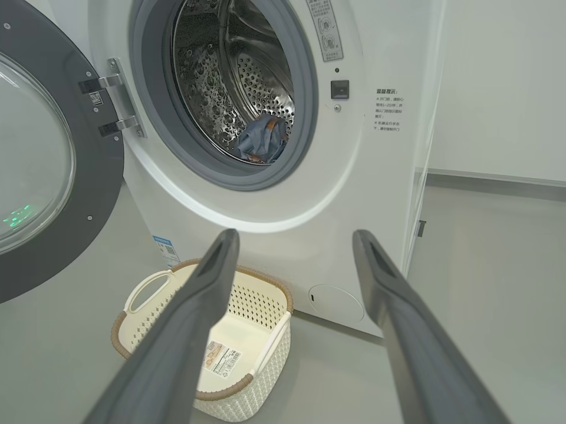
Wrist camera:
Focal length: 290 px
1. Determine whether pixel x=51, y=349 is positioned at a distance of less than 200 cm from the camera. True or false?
True
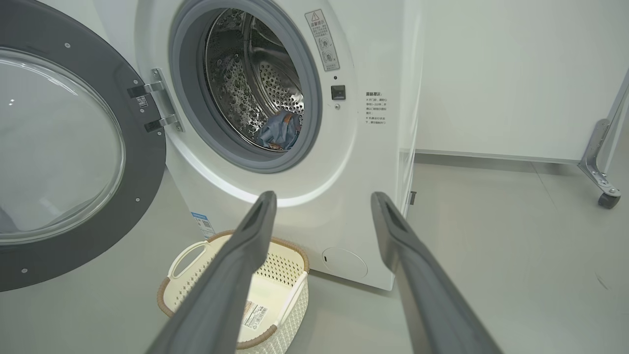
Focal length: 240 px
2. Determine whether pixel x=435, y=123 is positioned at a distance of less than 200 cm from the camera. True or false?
True
